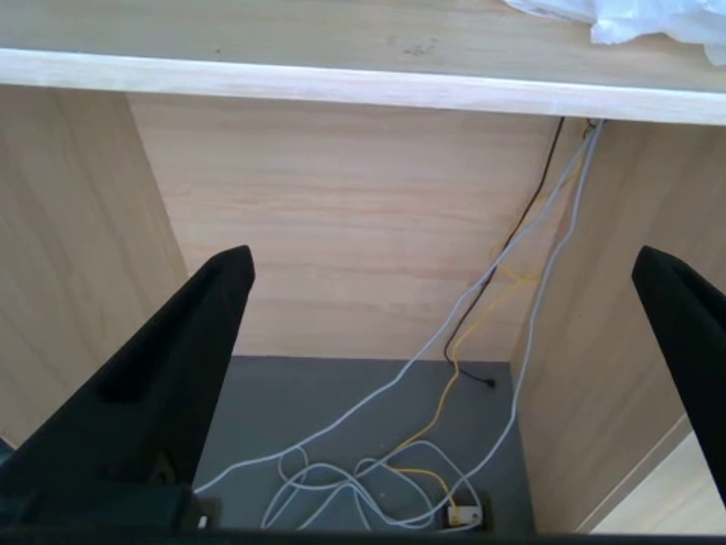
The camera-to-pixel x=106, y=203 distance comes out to seventy-nine centimetres.
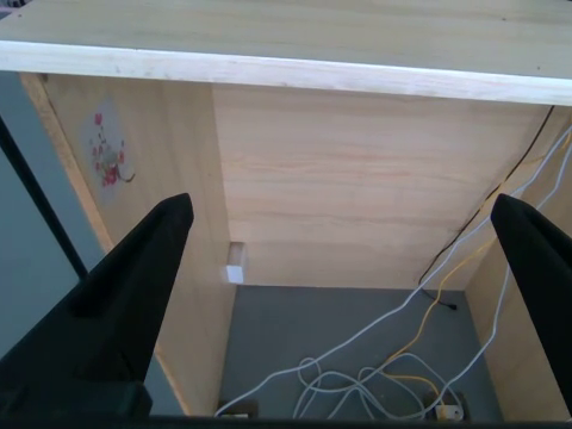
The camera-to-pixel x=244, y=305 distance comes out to one hundred nineteen centimetres.
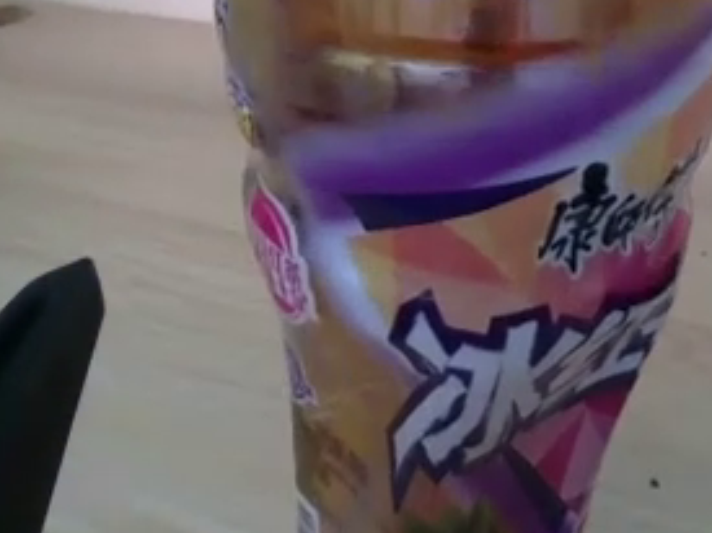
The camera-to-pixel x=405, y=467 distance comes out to twelve centimetres.
